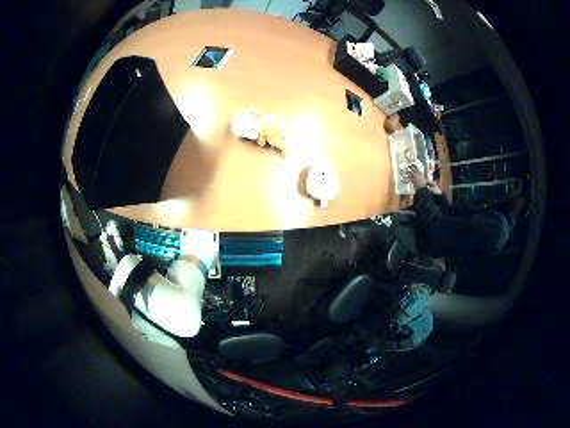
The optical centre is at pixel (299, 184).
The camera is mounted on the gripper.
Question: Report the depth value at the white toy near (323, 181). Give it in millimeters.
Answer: 425 millimeters

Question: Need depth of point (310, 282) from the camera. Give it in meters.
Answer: 1.268 meters

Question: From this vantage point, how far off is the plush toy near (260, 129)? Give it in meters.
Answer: 0.371 meters

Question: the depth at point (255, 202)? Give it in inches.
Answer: 16.6 inches

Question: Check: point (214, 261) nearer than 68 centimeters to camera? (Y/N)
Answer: Y

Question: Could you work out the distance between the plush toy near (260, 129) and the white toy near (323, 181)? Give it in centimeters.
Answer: 25.0 centimeters

